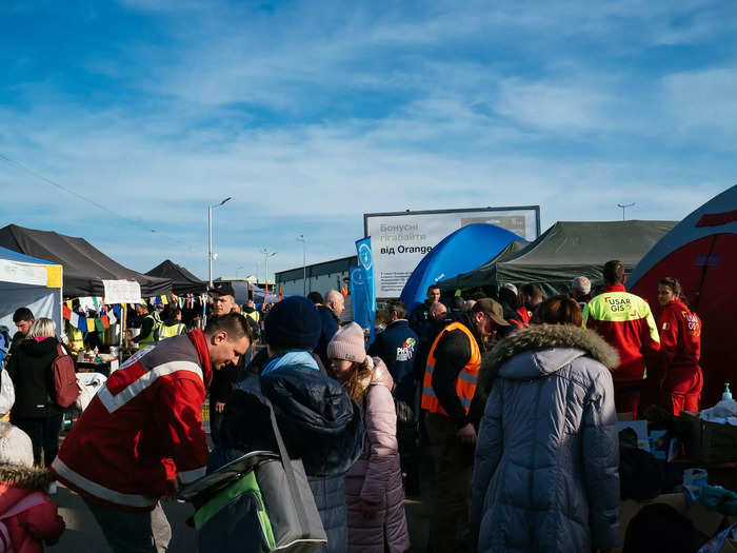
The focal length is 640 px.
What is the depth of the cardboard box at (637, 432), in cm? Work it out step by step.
Edge pixels: (618, 431), (648, 431)
Physical span ~ 19.9 cm
Span in pixels = 648 - 618 = 30 px
Depth = focal length * physical span / span in pixels = 640 * 19.9 / 30 = 424.5 cm
